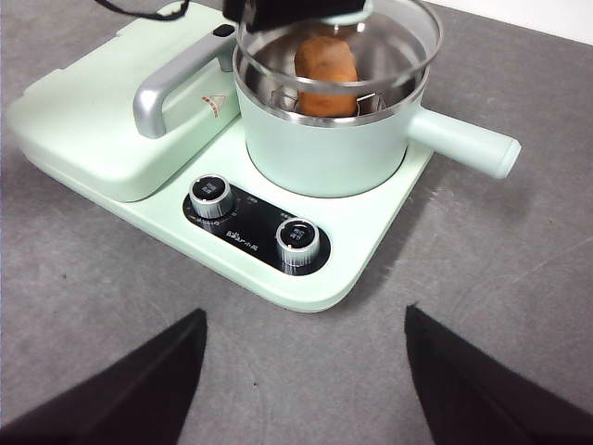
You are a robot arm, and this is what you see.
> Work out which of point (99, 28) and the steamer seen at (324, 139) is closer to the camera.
The steamer seen at (324, 139)
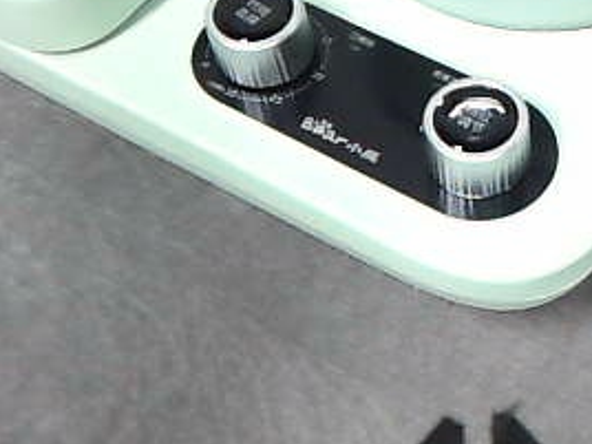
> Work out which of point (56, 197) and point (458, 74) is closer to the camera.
Point (458, 74)
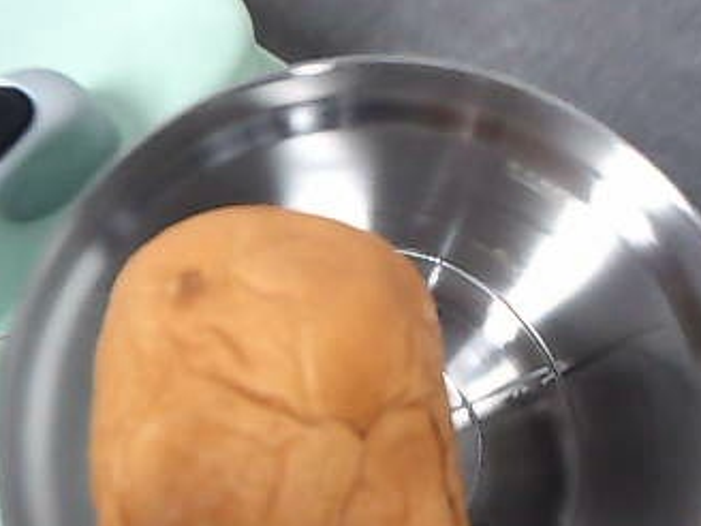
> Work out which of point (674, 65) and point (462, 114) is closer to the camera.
Point (462, 114)
